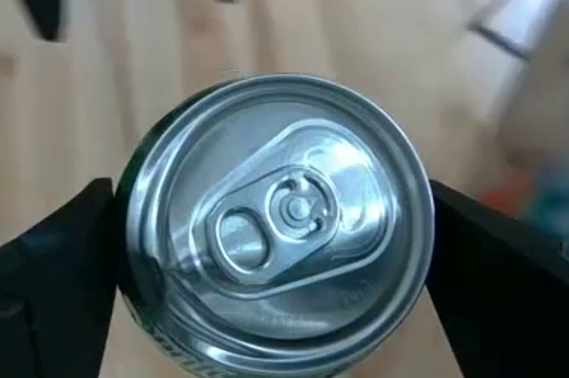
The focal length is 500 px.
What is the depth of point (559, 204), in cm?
17.4
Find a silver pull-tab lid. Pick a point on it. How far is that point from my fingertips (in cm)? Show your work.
Where the fingertips would meet: at (284, 206), depth ≈ 10.9 cm
Silver pull-tab lid: at (276, 210), depth ≈ 8.8 cm
Ahead = object depth − fingertip depth = 8.8 − 10.9 = -2.1 cm
Right of the fingertips ≈ -0.4 cm
Down from the fingertips ≈ -0.3 cm
Total distance = √(ahead² + right² + down²) = √((-2.1)² + (-0.4)² + (-0.3)²) = 2.2 cm
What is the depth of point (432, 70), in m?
0.46
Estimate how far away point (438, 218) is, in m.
0.09
